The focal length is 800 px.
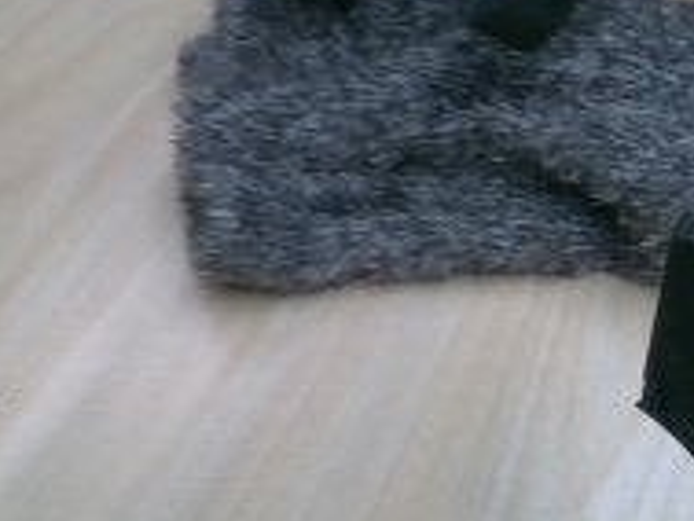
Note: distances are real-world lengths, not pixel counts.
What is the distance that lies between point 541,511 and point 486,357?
0.037 metres

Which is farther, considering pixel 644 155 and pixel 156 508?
pixel 644 155

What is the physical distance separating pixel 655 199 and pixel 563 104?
0.035 m

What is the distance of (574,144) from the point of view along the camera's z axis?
0.648 ft

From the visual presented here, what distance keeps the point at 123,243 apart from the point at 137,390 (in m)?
0.046

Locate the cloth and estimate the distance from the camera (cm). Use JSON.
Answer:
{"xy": [493, 155], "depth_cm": 20.8}

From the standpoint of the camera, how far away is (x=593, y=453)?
0.603 feet

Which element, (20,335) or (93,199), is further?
(93,199)

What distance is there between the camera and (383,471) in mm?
179

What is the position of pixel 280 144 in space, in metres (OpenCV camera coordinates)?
(-0.017, -0.030, 0.202)

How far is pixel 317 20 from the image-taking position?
242 mm

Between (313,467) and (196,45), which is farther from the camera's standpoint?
(196,45)

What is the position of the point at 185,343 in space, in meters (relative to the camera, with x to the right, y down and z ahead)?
(-0.041, 0.021, 0.197)

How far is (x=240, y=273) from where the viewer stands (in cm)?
19.2

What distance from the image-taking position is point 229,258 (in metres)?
0.188

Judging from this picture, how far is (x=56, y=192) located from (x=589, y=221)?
0.146 m

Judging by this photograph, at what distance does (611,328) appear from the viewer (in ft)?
0.667

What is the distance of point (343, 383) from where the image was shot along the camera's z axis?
0.192 meters
